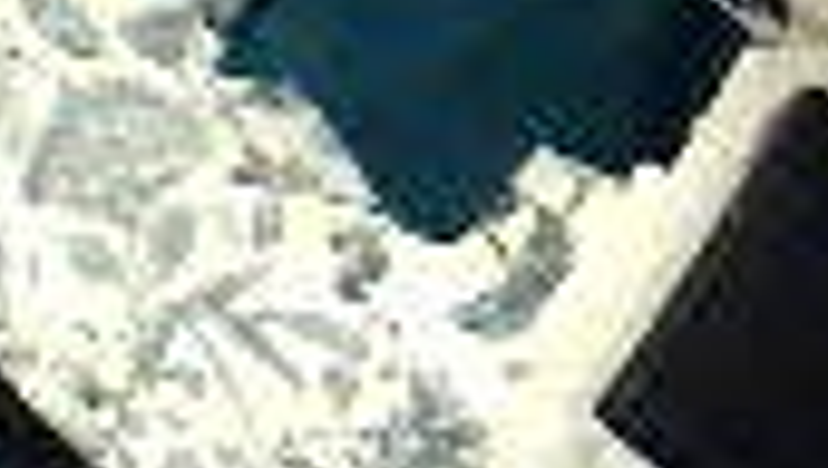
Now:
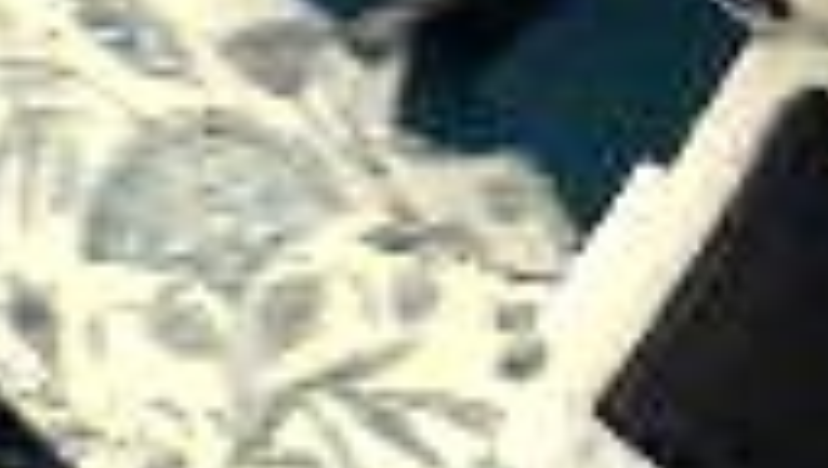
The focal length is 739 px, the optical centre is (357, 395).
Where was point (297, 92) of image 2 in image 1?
[177, 63]
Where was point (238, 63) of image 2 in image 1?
[134, 42]
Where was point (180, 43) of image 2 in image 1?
[94, 29]
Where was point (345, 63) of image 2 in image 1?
[207, 36]
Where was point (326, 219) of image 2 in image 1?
[198, 161]
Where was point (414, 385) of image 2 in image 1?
[270, 302]
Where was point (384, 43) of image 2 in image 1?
[228, 15]
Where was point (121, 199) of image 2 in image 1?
[54, 151]
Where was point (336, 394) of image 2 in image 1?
[210, 313]
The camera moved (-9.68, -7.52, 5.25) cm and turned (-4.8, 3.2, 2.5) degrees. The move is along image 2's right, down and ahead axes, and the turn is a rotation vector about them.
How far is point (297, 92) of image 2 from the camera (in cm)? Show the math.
Match in image 1: (177, 63)
Lens distortion: too large to triangulate
Depth ≈ 28.6 cm
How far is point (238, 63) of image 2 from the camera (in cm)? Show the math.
Match in image 1: (134, 42)
Lens distortion: too large to triangulate
Depth ≈ 28.5 cm
